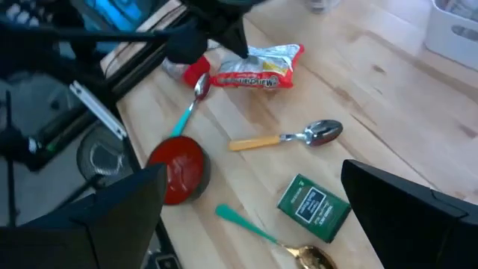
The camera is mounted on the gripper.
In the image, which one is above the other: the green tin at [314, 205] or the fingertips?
The fingertips appear above the green tin at [314, 205] in the image.

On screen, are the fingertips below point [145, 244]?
No.

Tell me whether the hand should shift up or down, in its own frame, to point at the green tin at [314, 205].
Move the gripper down.

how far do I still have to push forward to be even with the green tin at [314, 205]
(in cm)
About 17.0 cm, forward only.

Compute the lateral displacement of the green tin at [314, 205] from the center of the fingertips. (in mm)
It's 90 mm to the right.

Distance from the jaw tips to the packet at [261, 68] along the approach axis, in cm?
About 30.5 cm, forward only.

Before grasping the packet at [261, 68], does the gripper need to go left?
No

